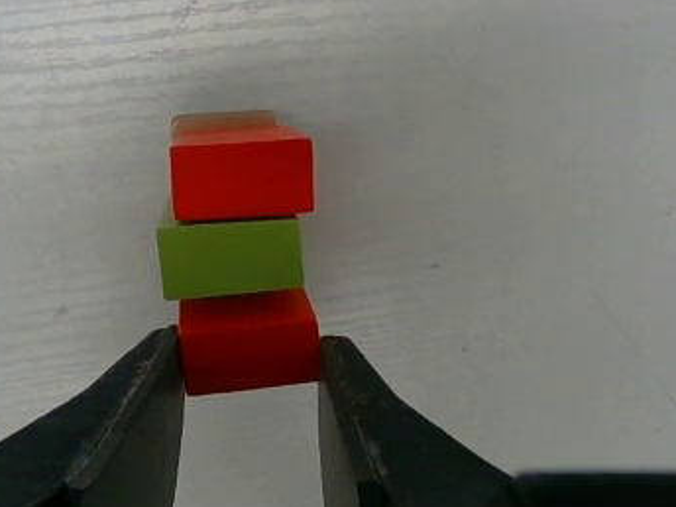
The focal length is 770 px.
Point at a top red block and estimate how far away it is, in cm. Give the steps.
Pixel: (244, 179)
Opposite edges: (172, 170), (313, 162)
Size in the image = √((313 - 172)² + (170 - 162)²) = 141 px
Real size ≈ 2.4 cm
Distance = focal length × real size / size in the image = 770 × 2.4 / 141 = 13.1 cm
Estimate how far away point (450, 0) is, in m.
0.198
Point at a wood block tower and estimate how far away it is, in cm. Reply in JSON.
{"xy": [236, 217], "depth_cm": 13.1}
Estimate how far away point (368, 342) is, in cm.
21.7
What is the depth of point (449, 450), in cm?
8.8
